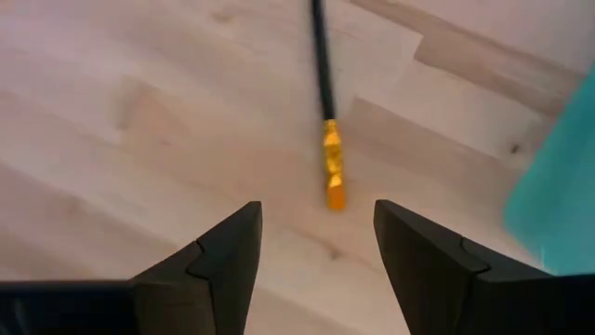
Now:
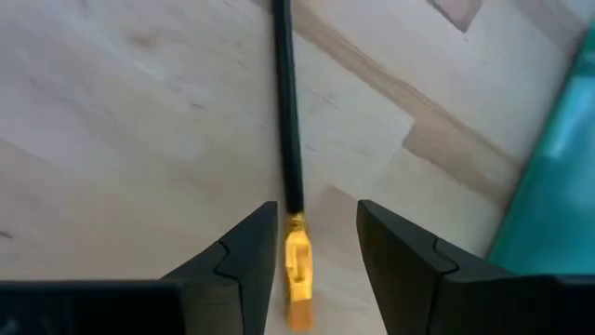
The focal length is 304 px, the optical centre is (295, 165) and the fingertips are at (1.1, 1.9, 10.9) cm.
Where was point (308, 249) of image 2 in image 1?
[340, 148]
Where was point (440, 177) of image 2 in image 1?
[451, 80]
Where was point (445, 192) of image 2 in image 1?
[460, 92]
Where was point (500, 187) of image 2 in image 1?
[525, 86]
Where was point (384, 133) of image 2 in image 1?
[397, 50]
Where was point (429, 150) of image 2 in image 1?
[440, 59]
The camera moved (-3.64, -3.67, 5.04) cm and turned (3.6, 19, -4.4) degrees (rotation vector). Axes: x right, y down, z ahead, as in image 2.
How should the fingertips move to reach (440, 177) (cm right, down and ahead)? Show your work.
In image 1: (451, 80)
Lens distortion: small
Without the rotation = (451, 80) rotated by (-3.6, -19, 4.4) degrees = (342, 115)
Shift in x = 342 - 440 = -98 px
Pixels from centre = 342 - 295 = 47 px
Depth = (focal length * move right - pixels from centre * move ahead) / shift = (304 * (-3.64) - 47 * 5.04) / (-98) = (-1106.56 - 236.88) / (-98) = -1343.44 / (-98) = 13.7 cm
Right of the camera = (x - centre x) * depth / focal length = (440 - 295) * 13.7 / 304 = 6.5 cm
Down from the camera = (y - centre y) * depth / focal length = (177 - 165) * 13.7 / 304 = 0.5 cm
From the fingertips = (right, down, depth) - fingertips = (6.5, 0.5, 13.7) - (1.1, 1.9, 10.9) = (5.4, -1.4, 2.8) cm
Between the fingers? no
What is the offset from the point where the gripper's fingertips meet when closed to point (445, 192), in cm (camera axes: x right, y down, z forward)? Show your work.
In image 1: (460, 92)
Lens distortion: small
Without the rotation = (460, 92) rotated by (-3.6, -19, 4.4) degrees = (348, 127)
Shift in x = 348 - 445 = -97 px
Pixels from centre = 348 - 295 = 53 px
Depth = (focal length * move right - pixels from centre * move ahead) / shift = (304 * (-3.64) - 53 * 5.04) / (-97) = (-1106.56 - 267.12) / (-97) = -1373.68 / (-97) = 14.2 cm
Right of the camera = (x - centre x) * depth / focal length = (445 - 295) * 14.2 / 304 = 7.0 cm
Down from the camera = (y - centre y) * depth / focal length = (192 - 165) * 14.2 / 304 = 1.3 cm
From the fingertips = (right, down, depth) - fingertips = (7.0, 1.3, 14.2) - (1.1, 1.9, 10.9) = (5.9, -0.6, 3.3) cm
Between the fingers? no
